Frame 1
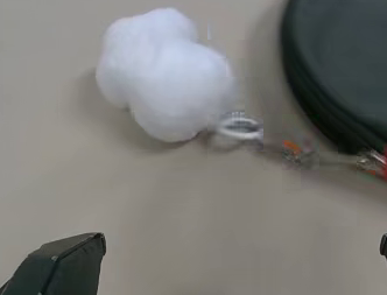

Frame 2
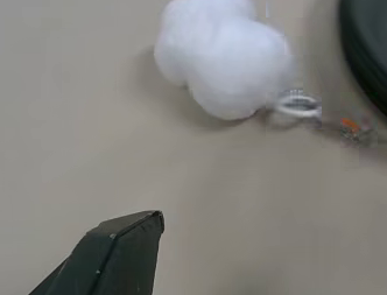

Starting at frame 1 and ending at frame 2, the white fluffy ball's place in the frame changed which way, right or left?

Right

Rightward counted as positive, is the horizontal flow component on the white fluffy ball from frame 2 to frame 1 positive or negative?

Negative

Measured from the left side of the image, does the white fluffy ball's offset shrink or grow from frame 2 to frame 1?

Shrink

